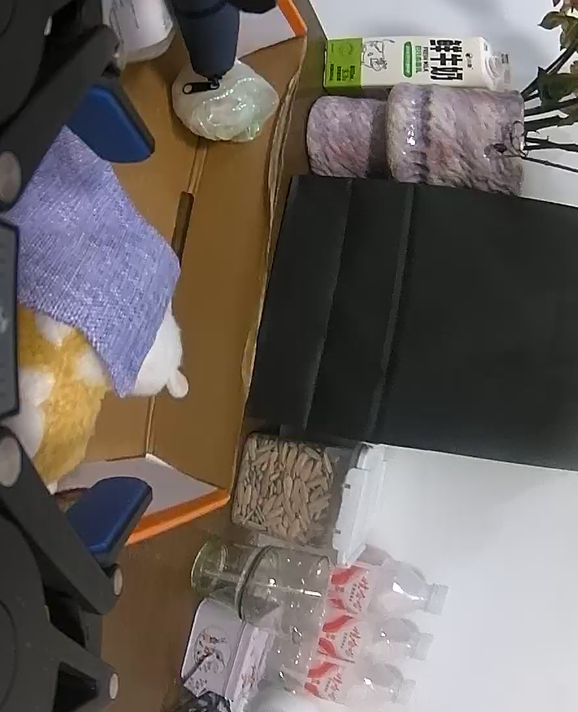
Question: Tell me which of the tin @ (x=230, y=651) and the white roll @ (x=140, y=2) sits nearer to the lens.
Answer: white roll

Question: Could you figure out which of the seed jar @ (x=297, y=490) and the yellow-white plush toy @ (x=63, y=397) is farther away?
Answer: seed jar

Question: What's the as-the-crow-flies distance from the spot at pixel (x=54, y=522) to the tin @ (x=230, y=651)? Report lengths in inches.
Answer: 16.6

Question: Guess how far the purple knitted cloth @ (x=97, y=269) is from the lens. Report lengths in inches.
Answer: 7.2

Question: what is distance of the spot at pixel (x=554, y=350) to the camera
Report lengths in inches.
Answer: 14.9

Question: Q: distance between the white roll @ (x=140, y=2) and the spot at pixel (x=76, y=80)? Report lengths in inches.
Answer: 6.0

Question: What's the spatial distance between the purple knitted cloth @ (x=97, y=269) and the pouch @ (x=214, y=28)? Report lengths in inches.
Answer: 5.4

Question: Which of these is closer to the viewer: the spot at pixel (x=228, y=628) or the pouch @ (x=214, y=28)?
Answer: pouch @ (x=214, y=28)

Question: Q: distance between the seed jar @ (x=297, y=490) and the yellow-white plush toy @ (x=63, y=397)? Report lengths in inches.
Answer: 11.5

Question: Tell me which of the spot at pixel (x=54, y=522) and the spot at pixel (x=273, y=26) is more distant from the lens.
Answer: spot at pixel (x=273, y=26)

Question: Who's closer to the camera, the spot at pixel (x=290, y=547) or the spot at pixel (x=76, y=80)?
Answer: spot at pixel (x=76, y=80)

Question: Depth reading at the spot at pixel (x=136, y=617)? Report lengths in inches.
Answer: 12.8

